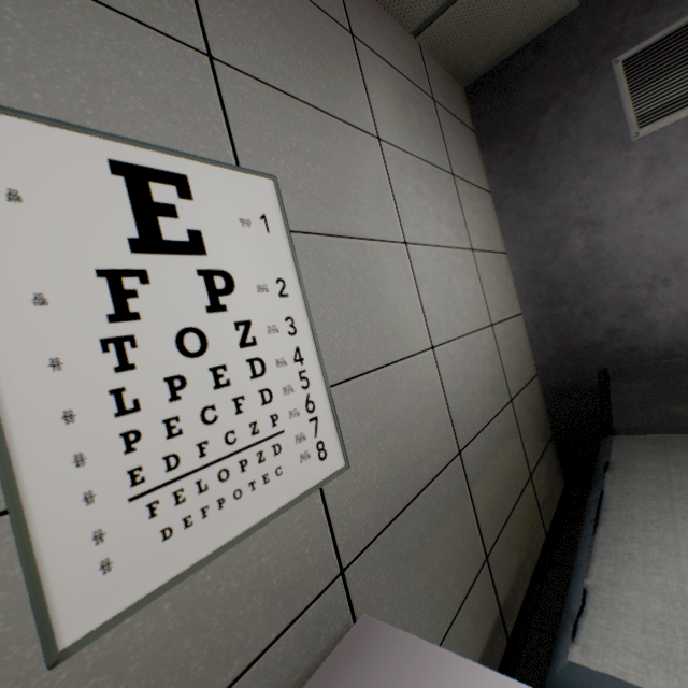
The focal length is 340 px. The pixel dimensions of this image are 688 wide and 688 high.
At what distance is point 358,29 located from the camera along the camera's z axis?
1611 millimetres

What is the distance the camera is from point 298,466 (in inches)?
35.2

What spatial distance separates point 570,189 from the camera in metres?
2.36

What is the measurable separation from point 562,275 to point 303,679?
8.79 ft

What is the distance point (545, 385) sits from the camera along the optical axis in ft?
8.72

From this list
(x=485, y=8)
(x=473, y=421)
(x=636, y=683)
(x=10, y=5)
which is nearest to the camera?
(x=10, y=5)

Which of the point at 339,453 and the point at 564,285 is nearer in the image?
the point at 339,453

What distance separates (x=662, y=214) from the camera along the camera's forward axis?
6.86 feet

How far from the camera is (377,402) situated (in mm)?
1195

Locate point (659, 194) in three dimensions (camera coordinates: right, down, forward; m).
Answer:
(1.91, -0.91, 2.08)

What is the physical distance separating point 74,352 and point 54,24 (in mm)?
663

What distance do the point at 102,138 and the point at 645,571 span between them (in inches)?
68.6

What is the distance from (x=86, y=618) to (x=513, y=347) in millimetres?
2458

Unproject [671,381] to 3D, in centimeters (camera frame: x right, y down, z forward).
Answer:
(188, 21, 197)

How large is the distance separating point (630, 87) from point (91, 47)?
2804 mm

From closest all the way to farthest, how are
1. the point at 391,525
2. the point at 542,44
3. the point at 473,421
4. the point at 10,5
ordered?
1. the point at 10,5
2. the point at 391,525
3. the point at 473,421
4. the point at 542,44

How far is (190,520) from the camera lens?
68 cm

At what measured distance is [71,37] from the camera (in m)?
0.70

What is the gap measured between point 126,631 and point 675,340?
2.94 metres

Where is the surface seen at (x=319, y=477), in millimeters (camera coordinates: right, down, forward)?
(-66, 365, 938)

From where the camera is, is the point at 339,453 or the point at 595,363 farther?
the point at 595,363

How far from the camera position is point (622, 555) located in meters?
1.06

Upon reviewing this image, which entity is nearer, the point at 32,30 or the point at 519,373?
the point at 32,30
